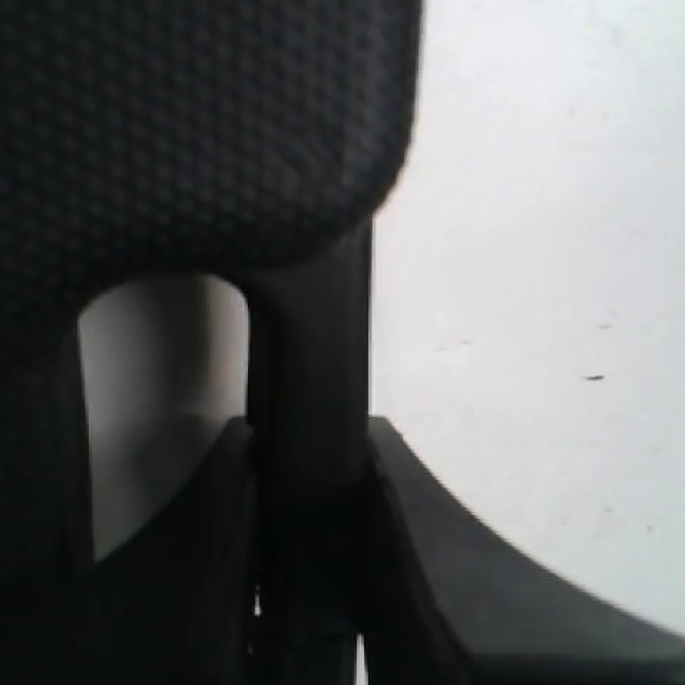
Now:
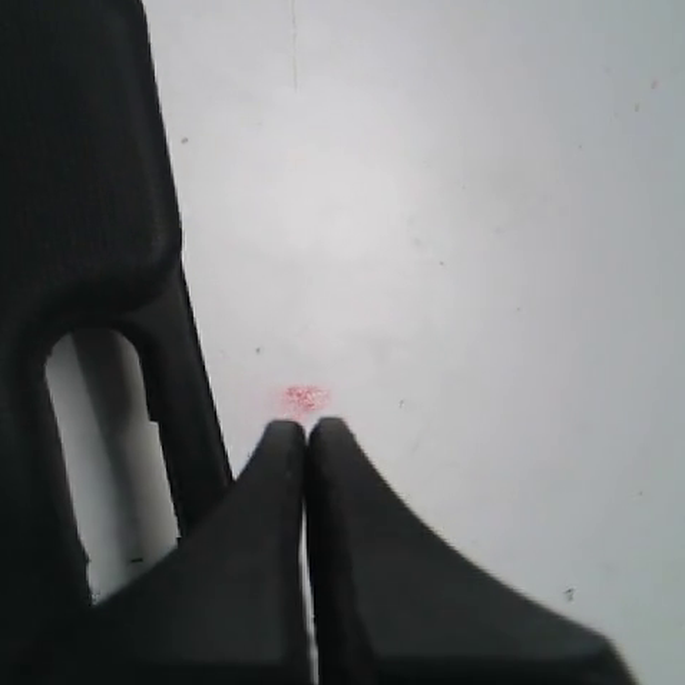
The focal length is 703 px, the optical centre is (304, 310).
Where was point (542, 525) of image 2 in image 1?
out of view
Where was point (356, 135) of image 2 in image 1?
out of view
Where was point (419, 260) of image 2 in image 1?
out of view
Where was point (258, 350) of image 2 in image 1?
out of view
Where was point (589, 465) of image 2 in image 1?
out of view
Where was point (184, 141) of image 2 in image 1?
out of view
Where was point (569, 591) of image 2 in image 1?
out of view
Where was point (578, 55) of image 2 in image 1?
out of view
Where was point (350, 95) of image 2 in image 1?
out of view
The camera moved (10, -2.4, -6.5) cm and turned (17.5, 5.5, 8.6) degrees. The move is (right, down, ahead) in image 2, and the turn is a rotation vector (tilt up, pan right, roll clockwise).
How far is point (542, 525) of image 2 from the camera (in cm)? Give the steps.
Match in image 1: out of view, so can't triangulate
Depth by eye ≈ 25.7 cm
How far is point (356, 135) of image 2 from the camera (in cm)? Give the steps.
Match in image 1: out of view, so can't triangulate
Depth by eye ≈ 23.9 cm
